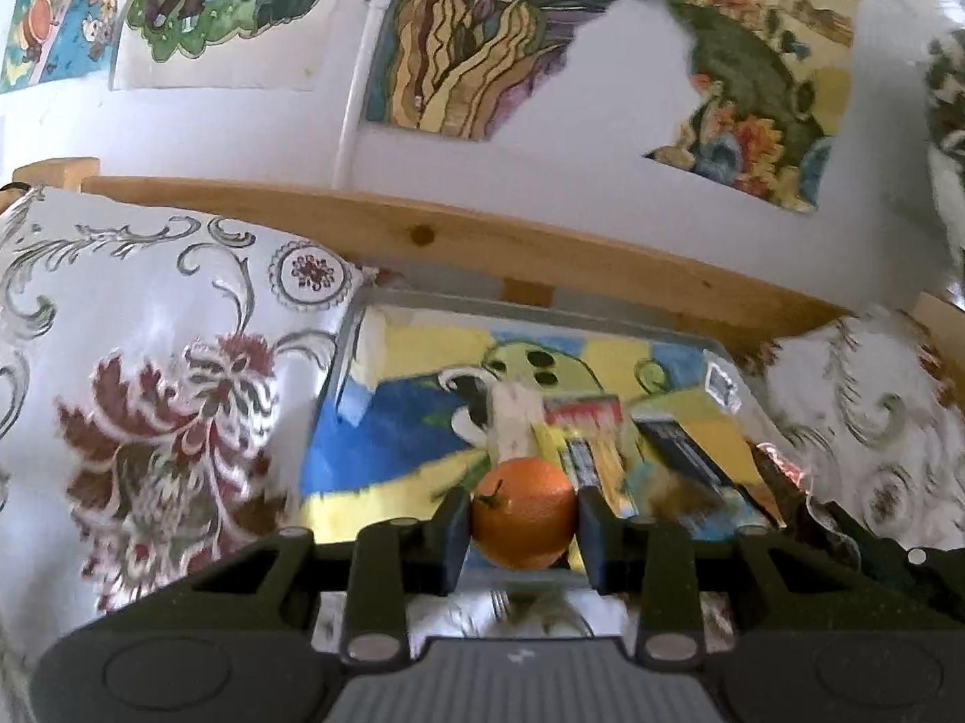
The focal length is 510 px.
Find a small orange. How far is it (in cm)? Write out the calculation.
Location: (524, 502)
Edges: (524, 457), (524, 569)
Span in the image = 569 - 457 = 112 px
Real span ≈ 3.1 cm
Distance from the camera = focal length · real span / span in the image = 510 · 3.1 / 112 = 14.1 cm
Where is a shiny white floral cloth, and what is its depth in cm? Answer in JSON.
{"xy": [156, 351], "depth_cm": 25.0}
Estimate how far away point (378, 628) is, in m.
0.063
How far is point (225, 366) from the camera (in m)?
0.276
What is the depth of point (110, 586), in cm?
17.6
